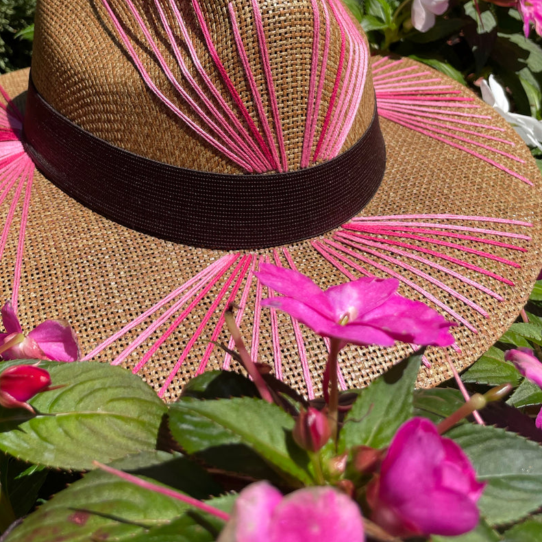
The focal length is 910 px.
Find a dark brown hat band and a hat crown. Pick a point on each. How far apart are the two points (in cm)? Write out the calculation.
Dark brown hat band: pixel (199, 190), depth ~ 46.7 cm
Hat crown: pixel (200, 44), depth ~ 46.4 cm
Difference across the image ~ 7.4 cm
Depth difference = 46.7 - 46.4 = 0.3 cm
Distance = sqrt(difference across the image**2 + depth difference**2) = sqrt(7.4**2 + 0.3**2) = 7.4 cm
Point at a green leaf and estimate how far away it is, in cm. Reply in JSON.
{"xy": [91, 530], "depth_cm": 30.5}
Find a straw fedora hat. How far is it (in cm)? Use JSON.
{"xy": [209, 164], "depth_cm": 46.8}
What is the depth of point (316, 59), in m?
0.47
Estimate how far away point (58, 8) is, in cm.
53.0
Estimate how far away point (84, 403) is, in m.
0.37
